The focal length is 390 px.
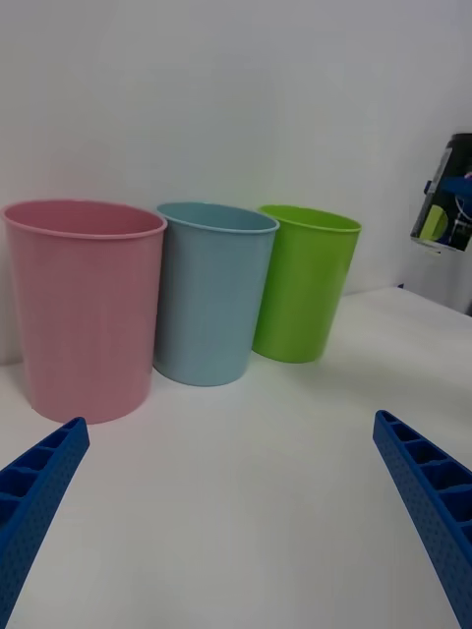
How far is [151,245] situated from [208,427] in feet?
0.728

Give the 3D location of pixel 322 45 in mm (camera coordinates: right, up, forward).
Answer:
(140, 433, 611)

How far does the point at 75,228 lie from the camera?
47.6 centimetres

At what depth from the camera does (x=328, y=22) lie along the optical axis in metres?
0.600

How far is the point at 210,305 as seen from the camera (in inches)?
18.80

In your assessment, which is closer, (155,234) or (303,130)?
(155,234)

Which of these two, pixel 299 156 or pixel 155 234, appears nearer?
pixel 155 234

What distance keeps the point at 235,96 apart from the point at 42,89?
26.3 centimetres

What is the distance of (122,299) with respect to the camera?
0.393 meters

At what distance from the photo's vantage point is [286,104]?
621 millimetres

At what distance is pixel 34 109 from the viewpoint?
42.8 centimetres

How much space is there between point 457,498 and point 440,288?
1.263m

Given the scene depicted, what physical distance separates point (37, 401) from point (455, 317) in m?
0.885

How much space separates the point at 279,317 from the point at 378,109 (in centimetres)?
48.1

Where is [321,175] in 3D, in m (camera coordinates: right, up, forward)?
(0.164, 0.268, 0.731)

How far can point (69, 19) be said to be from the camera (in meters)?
0.411

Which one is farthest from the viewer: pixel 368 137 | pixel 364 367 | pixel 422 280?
pixel 422 280

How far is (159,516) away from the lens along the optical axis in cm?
34.6

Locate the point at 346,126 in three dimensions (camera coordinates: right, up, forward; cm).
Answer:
(20.9, 35.6, 71.8)

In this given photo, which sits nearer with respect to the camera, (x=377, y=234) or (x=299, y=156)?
(x=299, y=156)

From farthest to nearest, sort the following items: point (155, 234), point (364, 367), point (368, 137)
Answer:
1. point (368, 137)
2. point (364, 367)
3. point (155, 234)

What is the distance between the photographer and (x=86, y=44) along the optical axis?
1.407 feet

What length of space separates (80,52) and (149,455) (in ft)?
1.482
